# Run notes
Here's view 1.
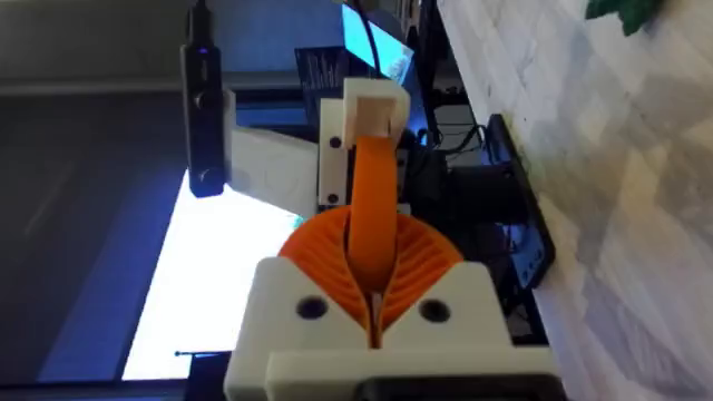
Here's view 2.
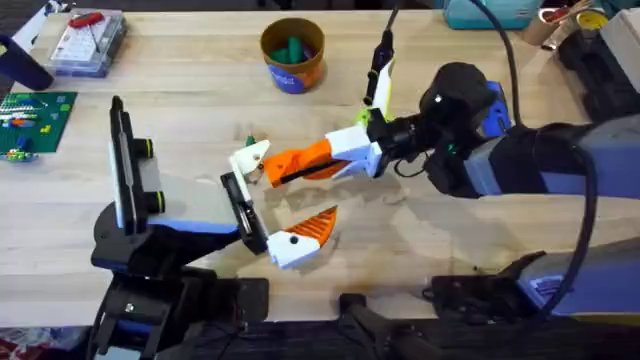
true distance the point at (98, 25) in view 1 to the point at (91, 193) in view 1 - 1.07 m
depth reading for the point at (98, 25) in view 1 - 2.59 m
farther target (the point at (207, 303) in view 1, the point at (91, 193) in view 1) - the point at (91, 193) in view 1
